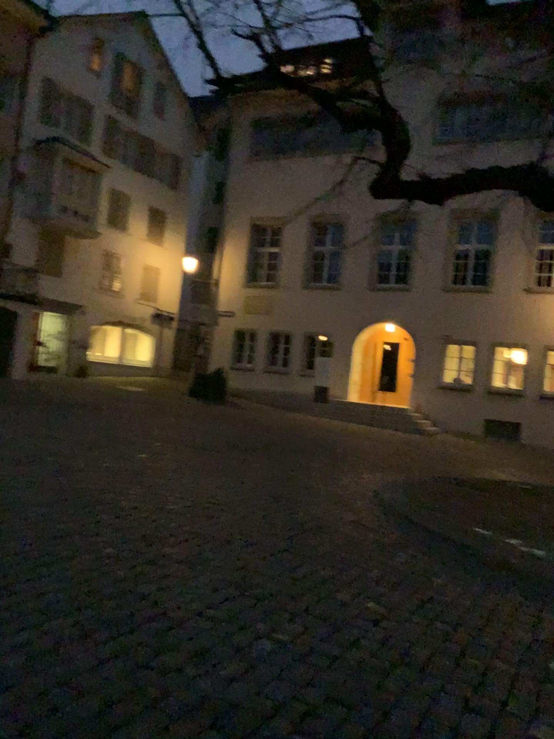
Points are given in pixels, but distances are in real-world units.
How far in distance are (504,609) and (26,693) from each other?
265 cm

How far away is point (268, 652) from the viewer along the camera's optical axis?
2.77 m

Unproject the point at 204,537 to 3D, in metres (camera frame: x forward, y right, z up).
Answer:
(4.45, -0.51, -1.27)

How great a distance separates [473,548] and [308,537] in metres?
1.33

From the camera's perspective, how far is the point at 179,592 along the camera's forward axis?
3.36 meters

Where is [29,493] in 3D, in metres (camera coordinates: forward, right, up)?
(4.97, -2.00, -1.07)

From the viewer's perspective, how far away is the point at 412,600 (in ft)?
11.9

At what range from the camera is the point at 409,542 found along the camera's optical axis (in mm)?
4930

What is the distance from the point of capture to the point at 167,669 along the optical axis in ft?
8.31

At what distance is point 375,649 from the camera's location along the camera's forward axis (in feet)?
9.58

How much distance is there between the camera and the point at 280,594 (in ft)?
11.5

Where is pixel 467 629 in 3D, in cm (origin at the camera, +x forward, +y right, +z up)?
(327, 102, -142)

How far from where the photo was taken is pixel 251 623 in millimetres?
3064

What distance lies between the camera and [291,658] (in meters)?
2.74
